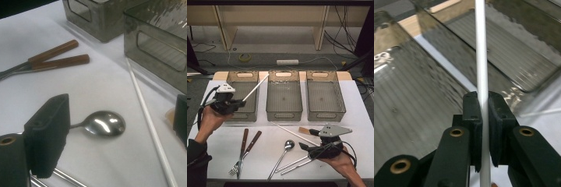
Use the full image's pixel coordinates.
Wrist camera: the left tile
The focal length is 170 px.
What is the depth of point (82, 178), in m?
0.17
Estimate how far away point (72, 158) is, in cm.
18.7
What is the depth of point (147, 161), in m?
0.18
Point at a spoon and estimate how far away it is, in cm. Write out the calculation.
Location: (103, 124)
Opposite edges: (79, 123), (124, 123)
Span in the image = 124 - 79 = 45 px
Real span ~ 5.6 cm
Depth = focal length * real span / span in the image = 170 * 5.6 / 45 = 21.2 cm
